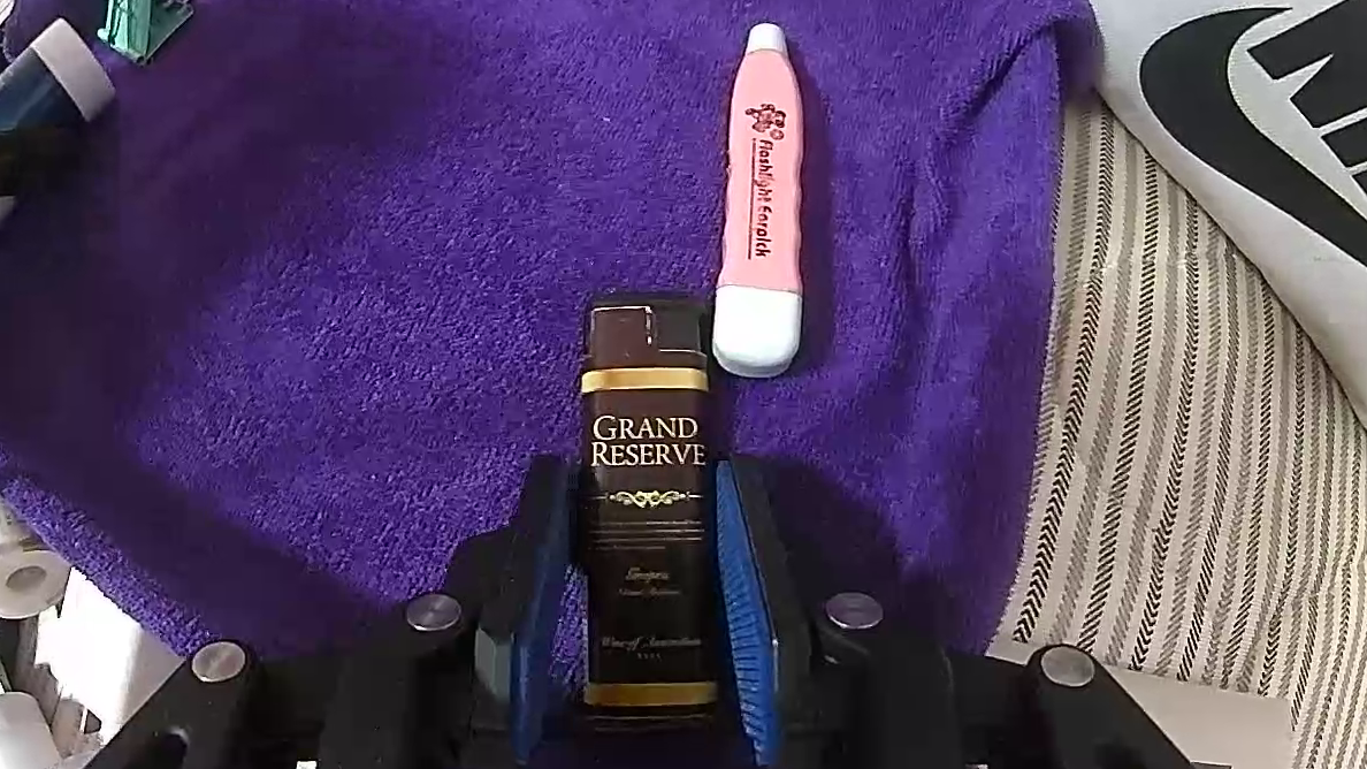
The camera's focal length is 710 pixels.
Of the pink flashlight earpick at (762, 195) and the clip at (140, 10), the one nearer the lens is the pink flashlight earpick.
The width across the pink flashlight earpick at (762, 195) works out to 1.5 centimeters.
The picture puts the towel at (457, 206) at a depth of 15.4 centimeters.
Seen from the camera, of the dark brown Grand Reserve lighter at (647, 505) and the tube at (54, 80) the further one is the tube.
